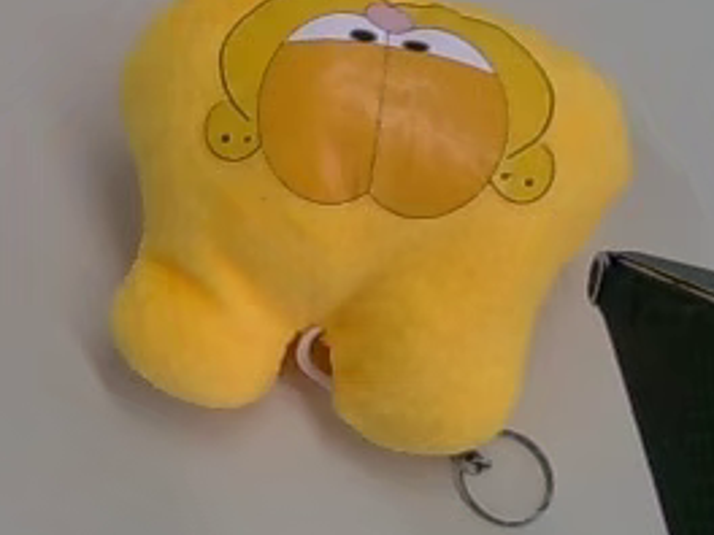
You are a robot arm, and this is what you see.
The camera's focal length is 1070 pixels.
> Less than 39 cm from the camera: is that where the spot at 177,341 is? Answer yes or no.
yes
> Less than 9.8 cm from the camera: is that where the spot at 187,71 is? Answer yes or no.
no
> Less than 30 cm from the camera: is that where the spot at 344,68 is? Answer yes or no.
yes
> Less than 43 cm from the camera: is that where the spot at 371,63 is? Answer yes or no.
yes
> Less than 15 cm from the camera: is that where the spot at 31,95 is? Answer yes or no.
no
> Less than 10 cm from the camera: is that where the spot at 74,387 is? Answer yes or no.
no
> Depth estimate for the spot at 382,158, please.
19.1 cm
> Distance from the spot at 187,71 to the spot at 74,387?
7.2 cm
